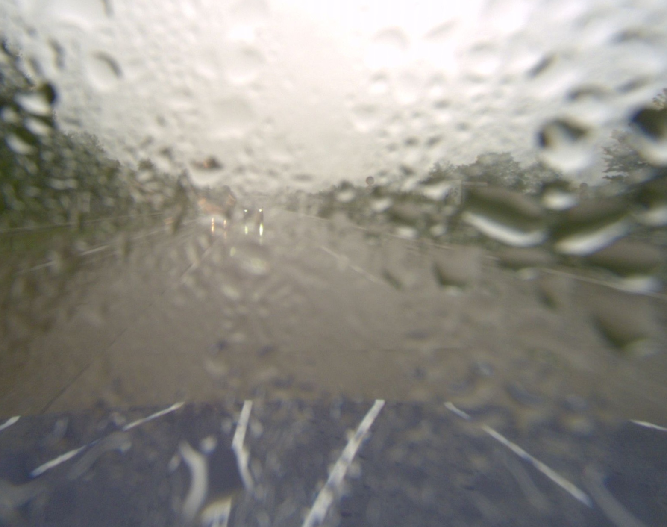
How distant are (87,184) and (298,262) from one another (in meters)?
27.5

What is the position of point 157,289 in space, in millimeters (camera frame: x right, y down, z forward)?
(-3475, 535, 7180)

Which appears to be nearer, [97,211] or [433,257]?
[433,257]

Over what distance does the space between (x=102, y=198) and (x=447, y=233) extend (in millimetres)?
31303

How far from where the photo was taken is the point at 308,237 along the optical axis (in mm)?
17195

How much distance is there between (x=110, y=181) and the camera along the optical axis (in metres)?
32.8

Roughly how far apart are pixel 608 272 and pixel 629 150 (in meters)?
31.4

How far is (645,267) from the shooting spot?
8.90 metres

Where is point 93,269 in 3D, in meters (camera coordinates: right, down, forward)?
(-6.27, 0.22, 9.18)

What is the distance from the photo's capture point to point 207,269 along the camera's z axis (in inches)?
369

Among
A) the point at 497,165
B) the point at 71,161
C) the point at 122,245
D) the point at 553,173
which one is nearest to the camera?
the point at 122,245

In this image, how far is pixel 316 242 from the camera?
1518 centimetres

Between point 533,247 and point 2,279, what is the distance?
1307cm

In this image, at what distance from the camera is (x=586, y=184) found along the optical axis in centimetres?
3706

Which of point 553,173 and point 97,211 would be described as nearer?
point 97,211

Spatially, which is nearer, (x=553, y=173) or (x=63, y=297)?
(x=63, y=297)

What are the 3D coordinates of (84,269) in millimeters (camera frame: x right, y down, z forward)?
(-6389, 233, 8970)

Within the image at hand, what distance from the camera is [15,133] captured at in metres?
31.7

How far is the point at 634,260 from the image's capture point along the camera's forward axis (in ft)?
30.9

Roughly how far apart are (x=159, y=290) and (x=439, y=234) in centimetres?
1152

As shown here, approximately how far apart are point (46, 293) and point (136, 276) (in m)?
2.01

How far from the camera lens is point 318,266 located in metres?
9.88

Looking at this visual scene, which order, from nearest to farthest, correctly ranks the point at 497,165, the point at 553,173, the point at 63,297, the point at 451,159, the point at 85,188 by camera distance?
the point at 63,297 < the point at 85,188 < the point at 553,173 < the point at 497,165 < the point at 451,159
